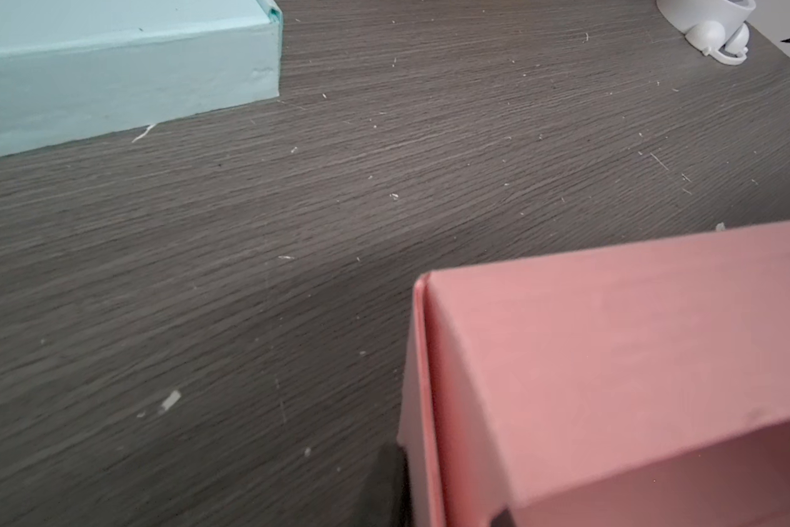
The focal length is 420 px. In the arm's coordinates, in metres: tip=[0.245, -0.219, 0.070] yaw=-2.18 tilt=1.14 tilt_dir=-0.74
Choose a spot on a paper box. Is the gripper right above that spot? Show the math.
Paper box: pixel (638, 391)
Spot straight below the gripper: (422, 472)
Offset right in the picture ≈ 0.020 m
Offset up in the picture ≈ 0.004 m
Picture right, in the arm's axes = (cos(yaw), sin(yaw)) = (cos(-2.18), sin(-2.18)) = (-0.572, -0.820)
Picture up, in the arm's axes = (-sin(yaw), cos(yaw)) = (0.820, -0.572)
Move = offset right * picture right + offset up * picture up = 0.020 * (-0.572, -0.820) + 0.004 * (0.820, -0.572) = (-0.008, -0.019) m
Target = tip + move = (0.245, -0.219) + (-0.008, -0.019) = (0.237, -0.238) m
Length of the move = sqrt((-0.008)^2 + (-0.019)^2) = 0.021 m
Lined up (within 0.02 m)? 0.021 >= 0.02, so no
